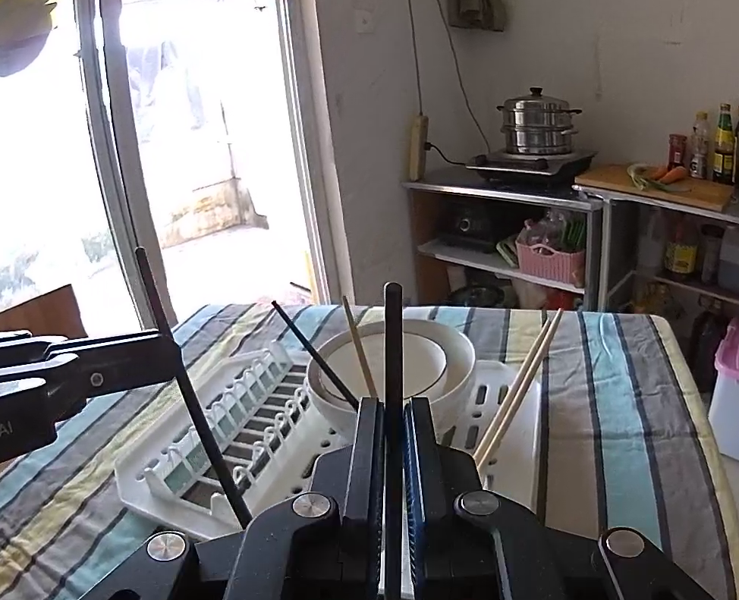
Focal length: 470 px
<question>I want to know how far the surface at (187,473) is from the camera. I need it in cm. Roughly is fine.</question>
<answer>40cm</answer>
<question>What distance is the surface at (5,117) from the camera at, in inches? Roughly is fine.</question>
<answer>36in</answer>
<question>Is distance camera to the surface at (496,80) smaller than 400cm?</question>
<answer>yes</answer>
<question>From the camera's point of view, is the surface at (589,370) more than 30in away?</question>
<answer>no</answer>
